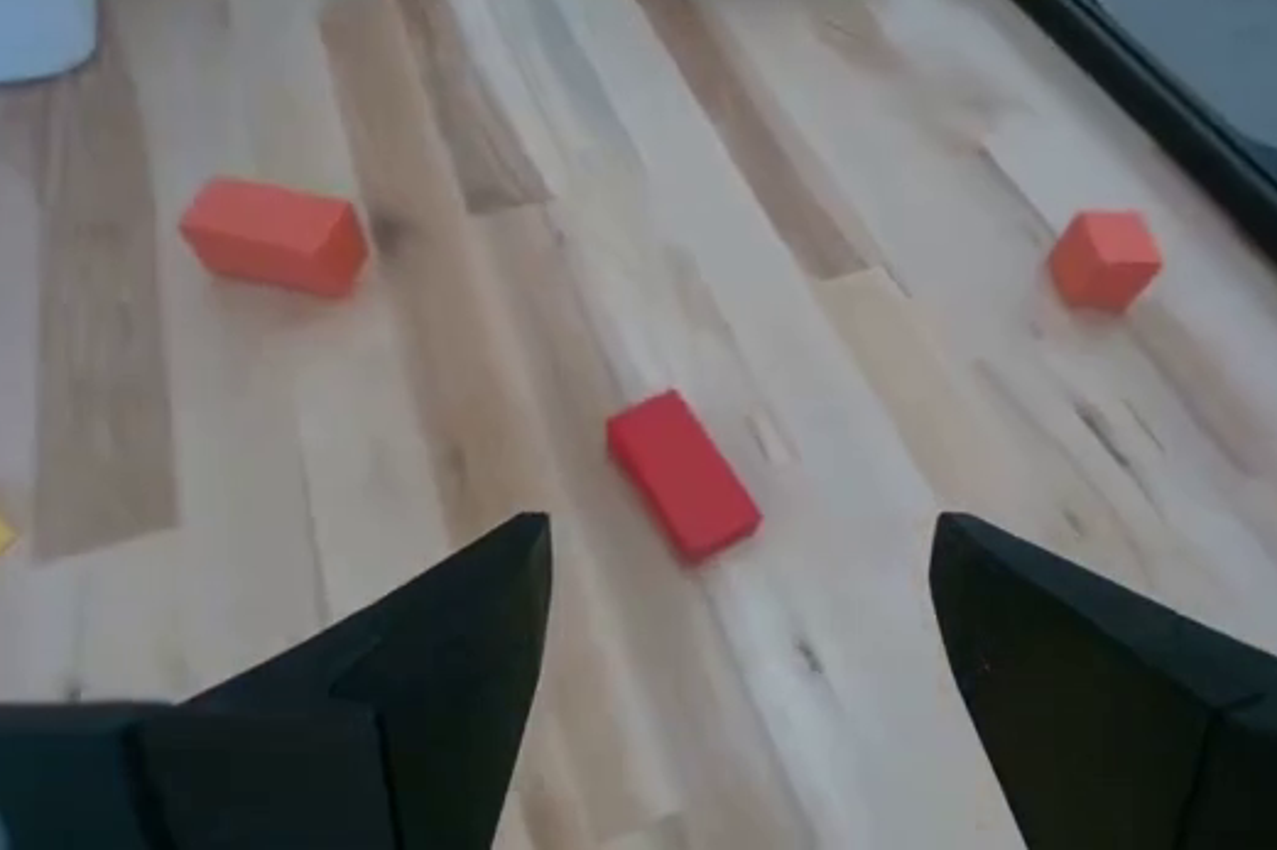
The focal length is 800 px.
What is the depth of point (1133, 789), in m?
0.07
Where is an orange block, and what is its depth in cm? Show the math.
Pixel: (265, 233)
Endpoints: (265, 282), (284, 190)
Apparent size = √((284 − 265)² + (282 − 190)²) = 94 px
Actual size ≈ 3.8 cm
Depth = focal length × actual size / apparent size = 800 × 3.8 / 94 = 32.3 cm
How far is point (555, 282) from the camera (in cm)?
34.8
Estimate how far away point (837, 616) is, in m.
0.28
